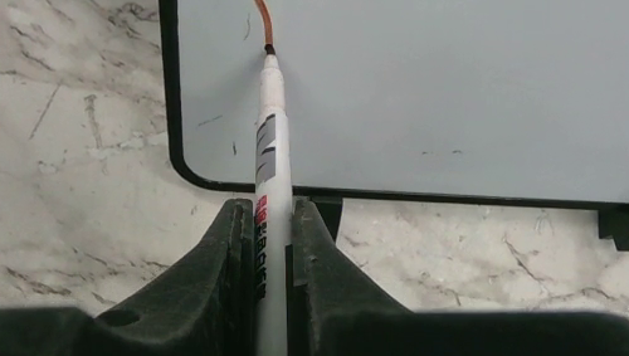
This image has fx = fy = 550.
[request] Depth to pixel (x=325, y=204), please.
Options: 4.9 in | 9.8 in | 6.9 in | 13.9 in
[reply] 9.8 in
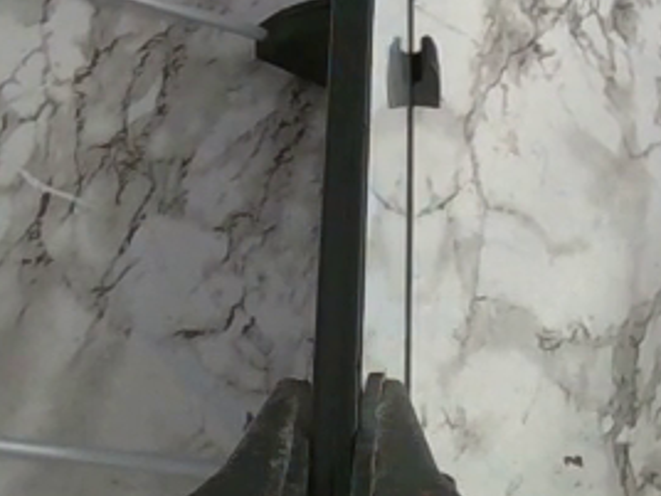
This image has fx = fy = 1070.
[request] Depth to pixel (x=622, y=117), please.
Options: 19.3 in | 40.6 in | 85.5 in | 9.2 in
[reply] 19.3 in
